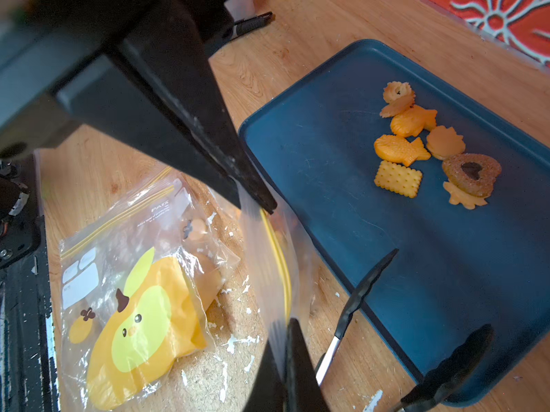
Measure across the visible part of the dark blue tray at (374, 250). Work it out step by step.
True size: about 27.6 cm
Opposite edges: (340, 283), (504, 119)
Size in the image = sqrt((504 - 340)^2 + (283 - 119)^2) = 232 px
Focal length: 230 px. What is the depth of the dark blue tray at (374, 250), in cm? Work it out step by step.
Depth = focal length * true size / size in the image = 230 * 27.6 / 232 = 27.4 cm
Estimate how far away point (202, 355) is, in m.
0.251
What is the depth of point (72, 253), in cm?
31.1
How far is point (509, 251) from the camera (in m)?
0.236
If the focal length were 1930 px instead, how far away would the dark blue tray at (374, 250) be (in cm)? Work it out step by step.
Depth = focal length * true size / size in the image = 1930 * 27.6 / 232 = 229.6 cm
